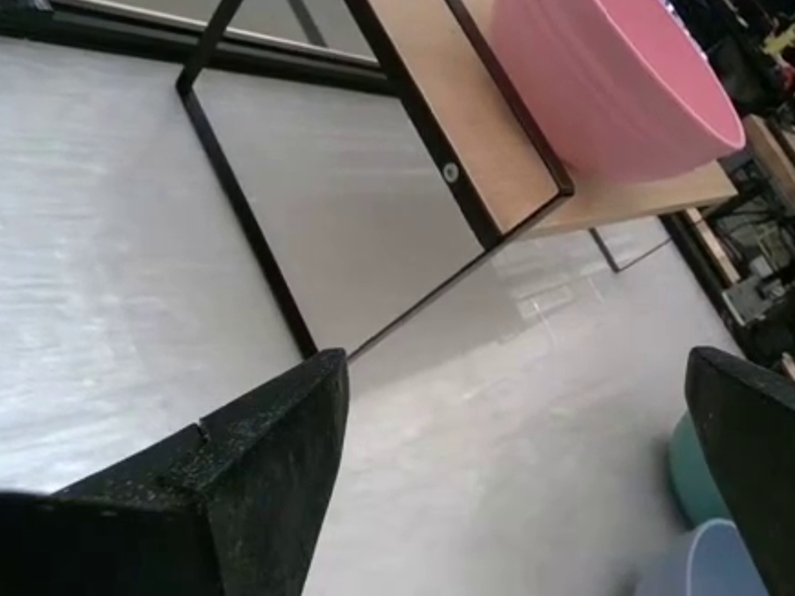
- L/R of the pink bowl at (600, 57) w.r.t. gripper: right
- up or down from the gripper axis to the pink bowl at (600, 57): up
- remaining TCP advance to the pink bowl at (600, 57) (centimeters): 14.8
